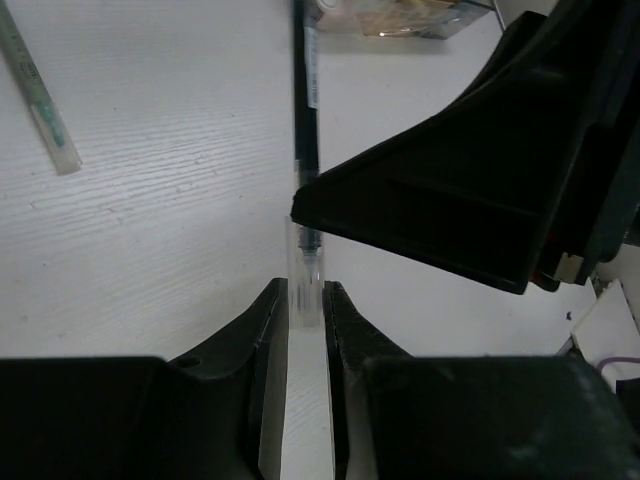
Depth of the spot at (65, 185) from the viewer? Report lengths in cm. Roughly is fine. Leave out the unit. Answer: 23
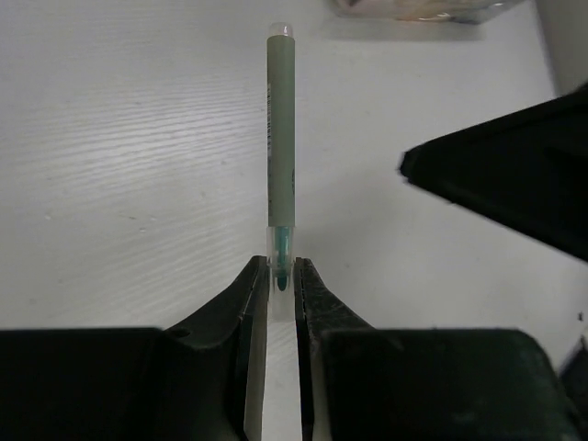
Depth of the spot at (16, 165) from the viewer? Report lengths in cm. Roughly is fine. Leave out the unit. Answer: 18
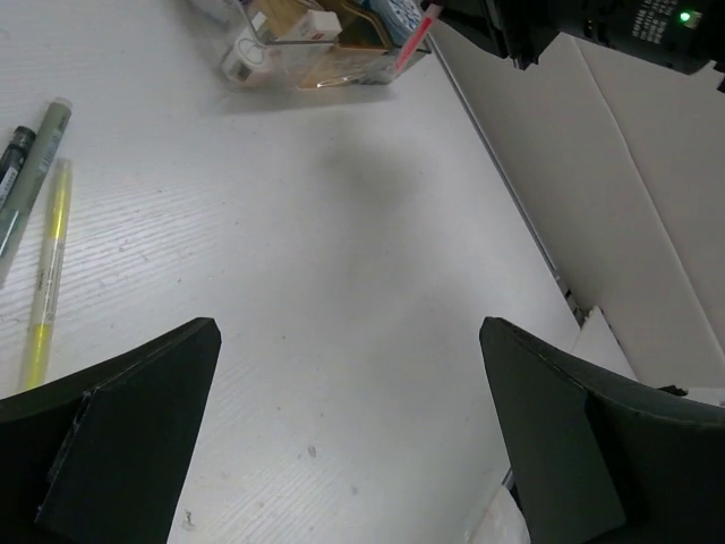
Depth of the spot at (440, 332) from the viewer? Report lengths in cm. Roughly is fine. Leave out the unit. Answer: 44
